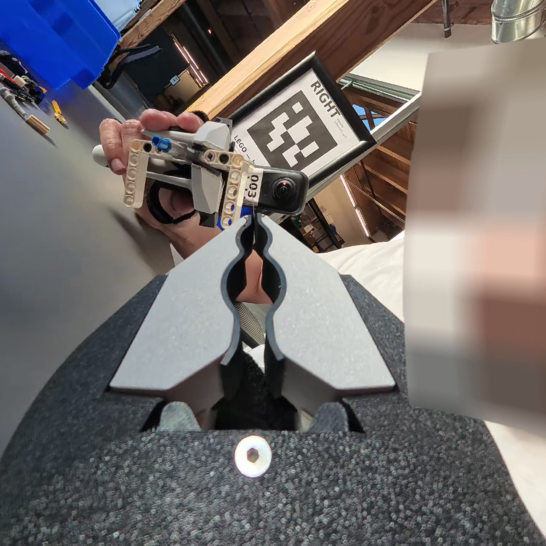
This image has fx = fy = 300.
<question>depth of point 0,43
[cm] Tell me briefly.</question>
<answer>Looking through the camera, point 0,43 is about 28 centimetres away.</answer>
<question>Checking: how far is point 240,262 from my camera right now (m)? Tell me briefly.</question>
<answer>From where the picture was taken, point 240,262 is about 0.10 metres away.</answer>
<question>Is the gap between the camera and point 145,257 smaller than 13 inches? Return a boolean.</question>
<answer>true</answer>
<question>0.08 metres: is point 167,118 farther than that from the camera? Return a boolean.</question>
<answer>true</answer>
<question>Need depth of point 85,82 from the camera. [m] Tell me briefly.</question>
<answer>The range from the camera to point 85,82 is 0.34 metres.</answer>
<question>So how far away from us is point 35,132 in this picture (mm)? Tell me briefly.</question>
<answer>The distance from the camera to point 35,132 is 236 millimetres.</answer>
